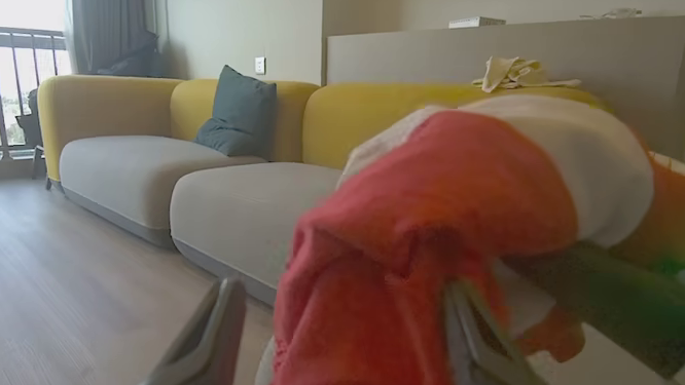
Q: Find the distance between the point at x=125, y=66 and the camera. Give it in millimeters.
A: 3098 millimeters
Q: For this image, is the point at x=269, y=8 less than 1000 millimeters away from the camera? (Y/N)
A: N
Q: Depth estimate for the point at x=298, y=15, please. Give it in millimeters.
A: 2373 millimeters
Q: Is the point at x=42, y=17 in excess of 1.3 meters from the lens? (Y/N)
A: Y
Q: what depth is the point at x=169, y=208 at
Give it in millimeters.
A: 1782 millimeters
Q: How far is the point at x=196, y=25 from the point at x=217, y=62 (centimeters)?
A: 28.6 centimeters
